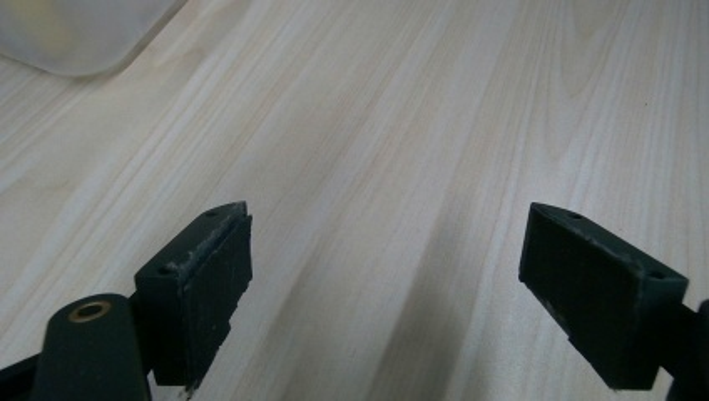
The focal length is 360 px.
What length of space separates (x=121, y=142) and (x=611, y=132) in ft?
0.695

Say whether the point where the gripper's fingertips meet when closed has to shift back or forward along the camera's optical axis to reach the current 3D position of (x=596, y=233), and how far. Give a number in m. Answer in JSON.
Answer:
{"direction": "back", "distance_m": 0.038}

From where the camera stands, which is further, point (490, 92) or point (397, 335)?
point (490, 92)

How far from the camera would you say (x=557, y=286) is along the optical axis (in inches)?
3.23

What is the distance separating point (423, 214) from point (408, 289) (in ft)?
0.099

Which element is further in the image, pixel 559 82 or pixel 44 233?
pixel 559 82

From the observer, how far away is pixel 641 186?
0.494 ft

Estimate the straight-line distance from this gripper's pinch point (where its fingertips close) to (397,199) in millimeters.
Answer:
32

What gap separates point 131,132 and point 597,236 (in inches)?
6.56

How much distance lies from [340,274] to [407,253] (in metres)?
0.026

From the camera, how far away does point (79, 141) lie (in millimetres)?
148

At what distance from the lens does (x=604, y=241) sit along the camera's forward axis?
7.2cm

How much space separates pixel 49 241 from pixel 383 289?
122mm

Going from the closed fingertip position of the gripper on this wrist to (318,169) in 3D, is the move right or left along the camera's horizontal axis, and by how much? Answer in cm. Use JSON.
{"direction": "left", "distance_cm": 2.4}

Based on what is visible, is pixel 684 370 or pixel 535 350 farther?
pixel 535 350

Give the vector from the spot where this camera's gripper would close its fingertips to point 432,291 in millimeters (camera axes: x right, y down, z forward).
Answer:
(18, 25, 16)

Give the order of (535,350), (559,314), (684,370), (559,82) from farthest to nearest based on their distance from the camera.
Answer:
(559,82)
(535,350)
(559,314)
(684,370)

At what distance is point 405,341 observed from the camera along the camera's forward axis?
122 mm

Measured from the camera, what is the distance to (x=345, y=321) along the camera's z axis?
12.4 cm

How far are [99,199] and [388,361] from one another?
12.3cm

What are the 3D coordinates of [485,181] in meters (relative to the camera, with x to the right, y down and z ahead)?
(0.054, -0.008, 0.149)

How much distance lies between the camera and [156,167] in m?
0.145

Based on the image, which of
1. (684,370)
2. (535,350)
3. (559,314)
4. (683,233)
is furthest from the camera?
(683,233)

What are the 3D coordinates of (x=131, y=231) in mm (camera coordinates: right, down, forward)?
(-83, 11, 133)

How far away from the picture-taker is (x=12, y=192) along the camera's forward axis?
5.42 inches

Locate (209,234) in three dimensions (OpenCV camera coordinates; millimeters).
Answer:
(-30, 7, 74)

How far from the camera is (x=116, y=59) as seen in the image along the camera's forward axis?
156mm
